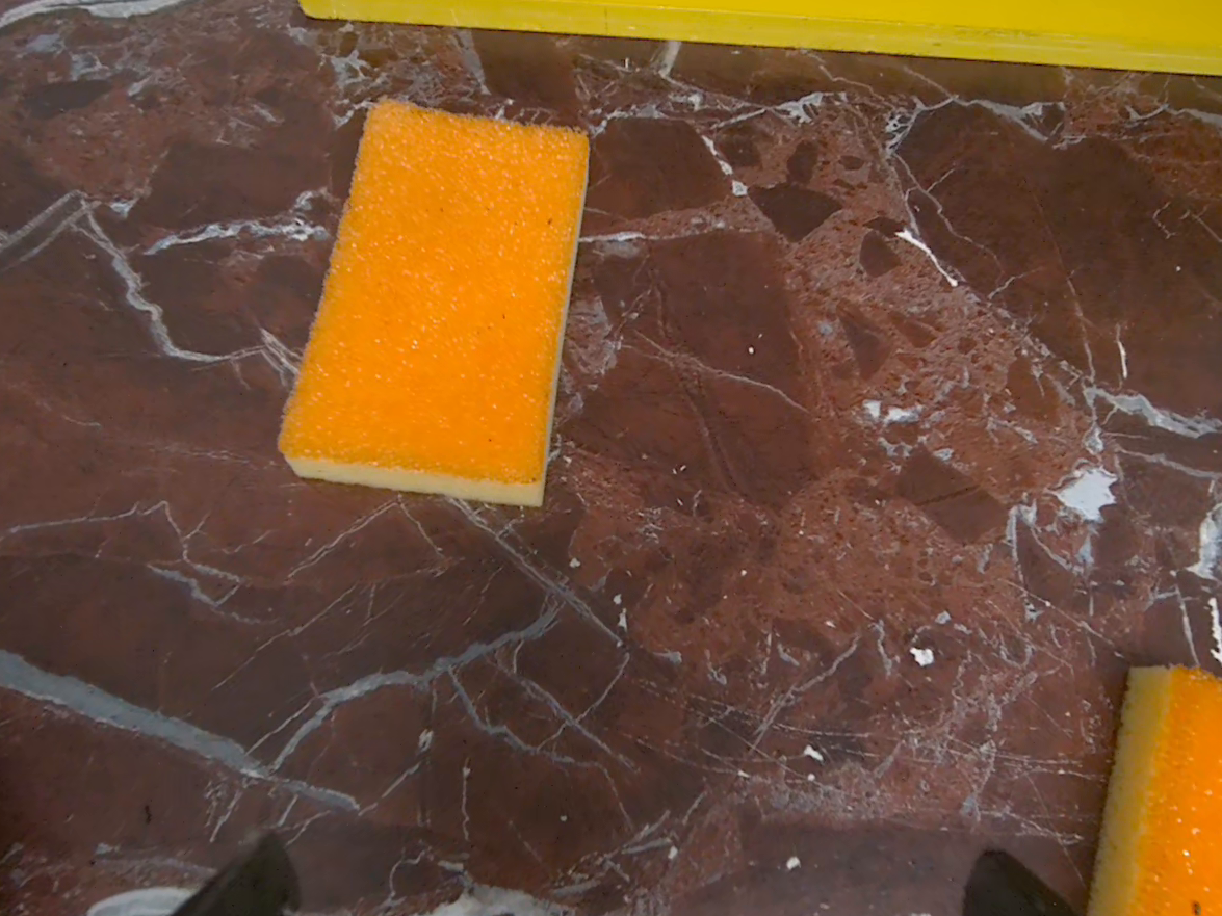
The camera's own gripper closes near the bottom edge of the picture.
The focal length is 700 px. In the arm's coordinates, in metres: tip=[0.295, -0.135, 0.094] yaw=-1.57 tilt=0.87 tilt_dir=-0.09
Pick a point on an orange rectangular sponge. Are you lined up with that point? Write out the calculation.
Orange rectangular sponge: at (420, 406)
Where the gripper would land if lowered straight down: (584, 853)
Error right in the picture ≈ -0.047 m
Error up in the picture ≈ 0.104 m
Picture right, in the arm's axes = (cos(yaw), sin(yaw)) = (cos(-1.57), sin(-1.57)) = (0.001, -1.000)
Picture up, in the arm's axes = (-sin(yaw), cos(yaw)) = (1.000, 0.001)
Move = error right · picture right + error up · picture up = -0.047 · (0.001, -1.000) + 0.104 · (1.000, 0.001) = (0.104, 0.047) m
New position = tip + move = (0.295, -0.135) + (0.104, 0.047) = (0.399, -0.088) m
Distance to move = √(0.104² + 0.047²) = 0.114 m
Lined up (within 0.02 m)? 0.114 ≥ 0.02, so no
